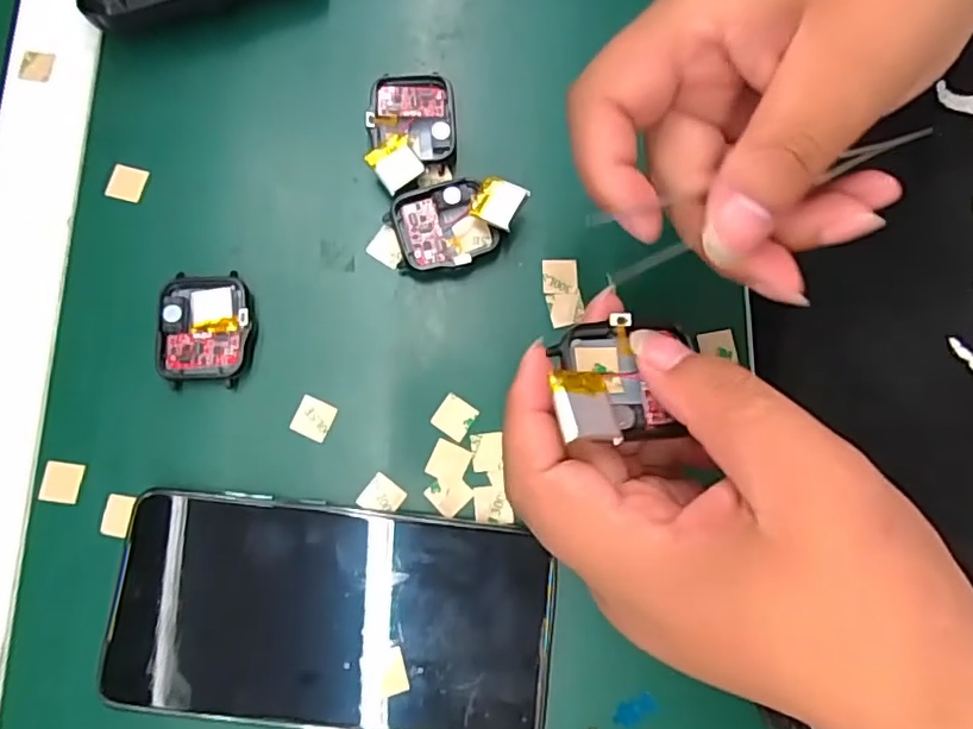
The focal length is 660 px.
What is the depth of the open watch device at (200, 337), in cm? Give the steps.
Endpoints: (230, 274), (230, 387)
Physical span ~ 4.8 cm
Span in pixels = 387 - 274 = 113 px
Distance from the camera = focal length * physical span / span in pixels = 660 * 4.8 / 113 = 28.0 cm
